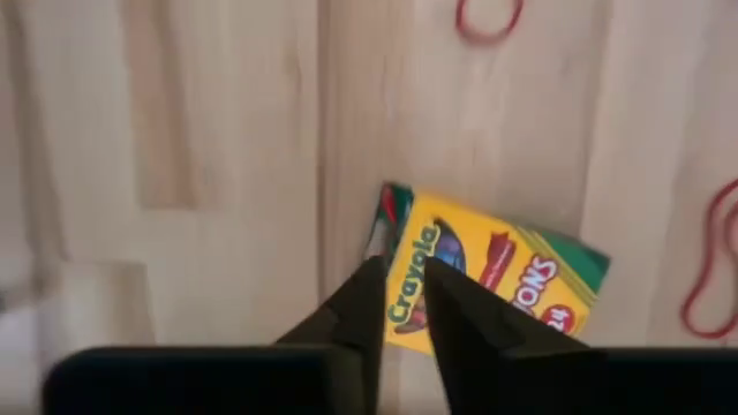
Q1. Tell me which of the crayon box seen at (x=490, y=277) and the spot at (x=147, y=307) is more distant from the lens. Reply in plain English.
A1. When the crayon box seen at (x=490, y=277) and the spot at (x=147, y=307) are compared by camera distance, the farther is the spot at (x=147, y=307).

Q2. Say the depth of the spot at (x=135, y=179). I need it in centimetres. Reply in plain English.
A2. The camera sees the spot at (x=135, y=179) at a depth of 18.8 centimetres.

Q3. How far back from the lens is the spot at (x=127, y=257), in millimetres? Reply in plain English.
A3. The estimated depth of the spot at (x=127, y=257) from the camera is 196 millimetres.

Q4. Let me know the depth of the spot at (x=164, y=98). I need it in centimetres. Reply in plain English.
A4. In this image, the depth of the spot at (x=164, y=98) is roughly 18.0 centimetres.

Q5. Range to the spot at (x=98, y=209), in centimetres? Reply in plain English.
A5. The distance from the camera to the spot at (x=98, y=209) is 19.1 centimetres.

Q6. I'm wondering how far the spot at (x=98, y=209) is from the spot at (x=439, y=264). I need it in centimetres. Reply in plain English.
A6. Taking depth into account, the spot at (x=439, y=264) and the spot at (x=98, y=209) are 18.4 centimetres apart.

